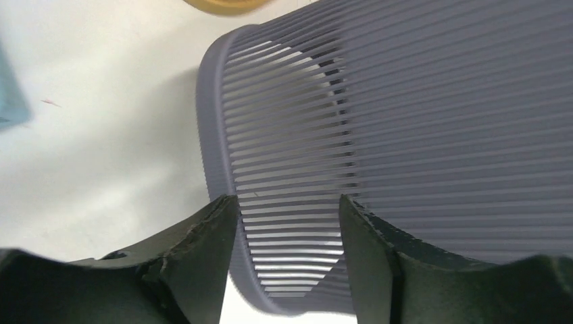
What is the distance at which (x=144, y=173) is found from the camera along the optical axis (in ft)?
0.979

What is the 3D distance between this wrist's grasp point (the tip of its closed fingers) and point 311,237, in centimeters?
3.1

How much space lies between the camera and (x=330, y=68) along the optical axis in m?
0.159

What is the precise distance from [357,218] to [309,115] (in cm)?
7.5

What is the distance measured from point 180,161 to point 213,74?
0.160m

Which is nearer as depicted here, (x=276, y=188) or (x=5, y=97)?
(x=276, y=188)

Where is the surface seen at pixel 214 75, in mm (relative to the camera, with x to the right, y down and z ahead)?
(-48, -60, 179)

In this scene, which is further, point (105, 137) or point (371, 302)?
point (105, 137)

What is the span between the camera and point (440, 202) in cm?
14.4

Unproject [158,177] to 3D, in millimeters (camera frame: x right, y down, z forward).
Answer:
(-140, 5, 304)

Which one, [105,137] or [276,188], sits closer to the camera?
[276,188]

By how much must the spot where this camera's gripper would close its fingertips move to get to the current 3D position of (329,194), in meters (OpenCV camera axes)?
(0.022, -0.006, 0.016)

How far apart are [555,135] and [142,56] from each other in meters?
0.340

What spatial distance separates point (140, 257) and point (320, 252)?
11.4 centimetres

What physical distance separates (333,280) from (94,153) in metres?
0.257

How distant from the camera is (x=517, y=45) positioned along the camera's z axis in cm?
12.9

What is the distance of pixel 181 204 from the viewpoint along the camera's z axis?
0.312m

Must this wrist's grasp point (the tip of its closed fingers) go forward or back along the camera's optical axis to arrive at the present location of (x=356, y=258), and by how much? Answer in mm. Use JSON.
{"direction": "back", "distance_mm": 38}

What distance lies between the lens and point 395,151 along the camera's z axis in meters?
0.149

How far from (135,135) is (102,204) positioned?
0.074 m

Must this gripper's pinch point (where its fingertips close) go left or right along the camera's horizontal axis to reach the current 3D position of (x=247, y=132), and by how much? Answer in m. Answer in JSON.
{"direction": "left", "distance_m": 0.026}

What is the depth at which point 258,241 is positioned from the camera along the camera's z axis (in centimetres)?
17.9

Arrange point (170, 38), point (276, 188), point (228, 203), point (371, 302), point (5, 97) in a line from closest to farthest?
point (371, 302)
point (228, 203)
point (276, 188)
point (5, 97)
point (170, 38)

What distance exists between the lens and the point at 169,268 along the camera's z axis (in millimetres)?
68

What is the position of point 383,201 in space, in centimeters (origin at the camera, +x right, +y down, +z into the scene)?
(4.8, 1.5, 15.4)

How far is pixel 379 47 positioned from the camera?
5.85 inches

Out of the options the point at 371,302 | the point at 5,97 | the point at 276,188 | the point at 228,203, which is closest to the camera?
the point at 371,302
